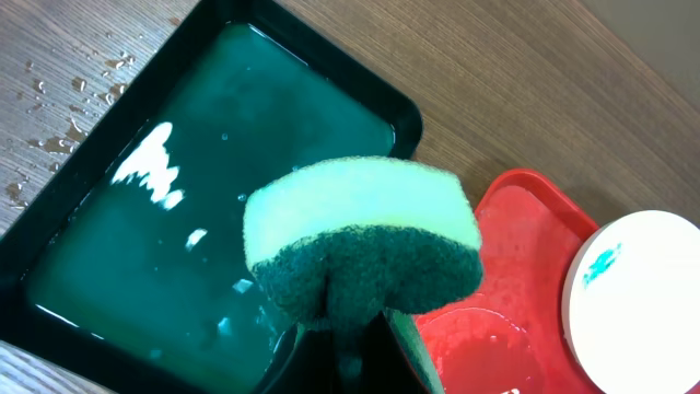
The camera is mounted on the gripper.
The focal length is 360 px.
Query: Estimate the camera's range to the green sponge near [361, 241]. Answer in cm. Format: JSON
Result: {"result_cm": 7}
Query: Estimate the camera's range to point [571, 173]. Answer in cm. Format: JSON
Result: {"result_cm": 37}
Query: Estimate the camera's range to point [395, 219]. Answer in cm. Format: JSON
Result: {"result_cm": 7}
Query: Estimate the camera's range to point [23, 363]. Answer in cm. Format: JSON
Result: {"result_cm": 23}
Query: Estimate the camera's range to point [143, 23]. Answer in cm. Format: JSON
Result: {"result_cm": 27}
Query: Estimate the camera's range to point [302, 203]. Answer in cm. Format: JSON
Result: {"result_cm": 8}
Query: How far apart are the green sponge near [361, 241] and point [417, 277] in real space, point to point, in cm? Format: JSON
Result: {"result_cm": 2}
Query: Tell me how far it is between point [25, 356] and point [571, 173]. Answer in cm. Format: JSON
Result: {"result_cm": 48}
